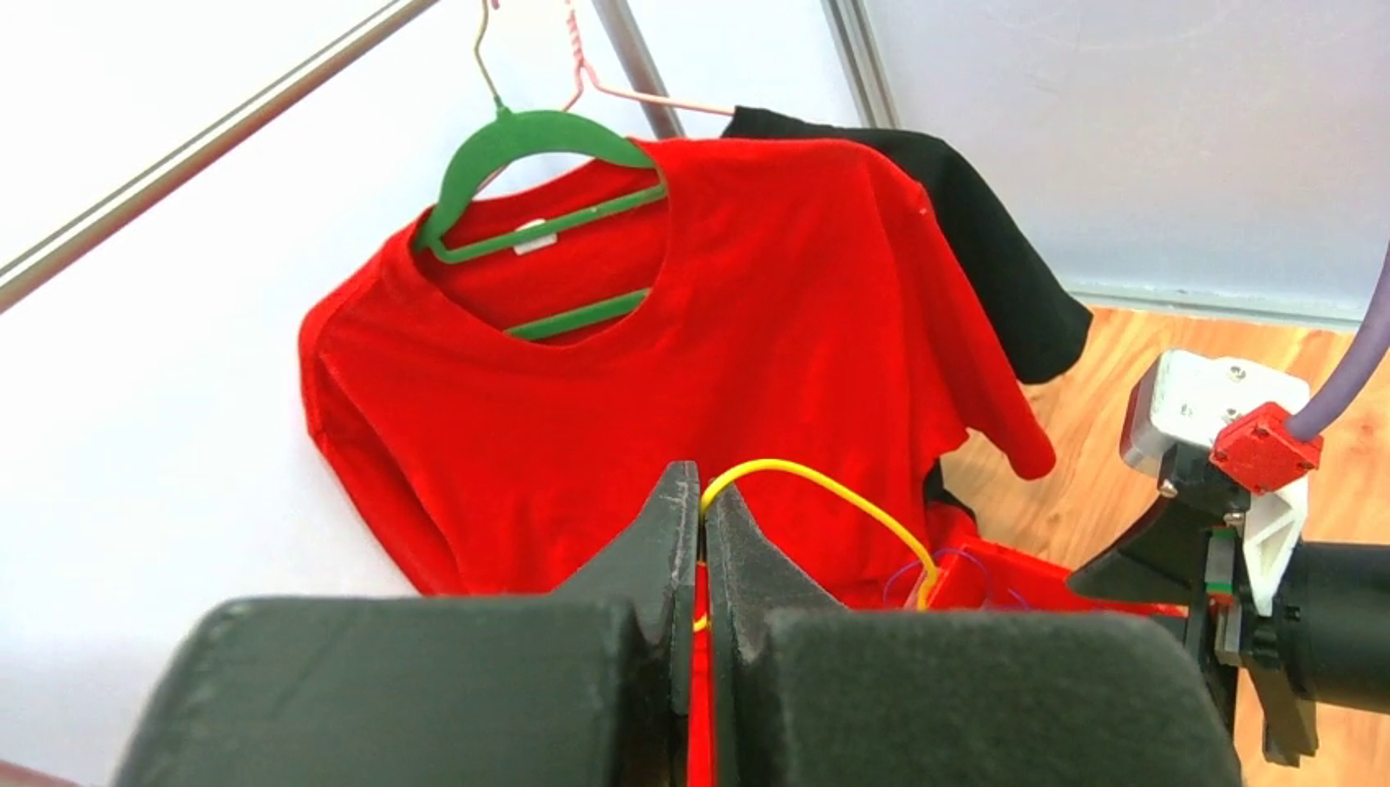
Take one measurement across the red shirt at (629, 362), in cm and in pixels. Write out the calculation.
Physical span ≈ 45.7 cm
Opposite edges: (307, 407), (982, 313)
Apparent span = √((982 - 307)² + (407 - 313)²) = 682 px
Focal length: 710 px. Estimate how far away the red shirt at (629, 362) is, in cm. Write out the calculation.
Distance = focal length × physical span / apparent span = 710 × 45.7 / 682 = 47.6 cm
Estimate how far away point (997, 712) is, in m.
0.032
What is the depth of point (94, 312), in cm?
41.3
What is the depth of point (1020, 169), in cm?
77.2
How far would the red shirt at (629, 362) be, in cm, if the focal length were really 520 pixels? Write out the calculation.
Distance = focal length × physical span / apparent span = 520 × 45.7 / 682 = 34.8 cm
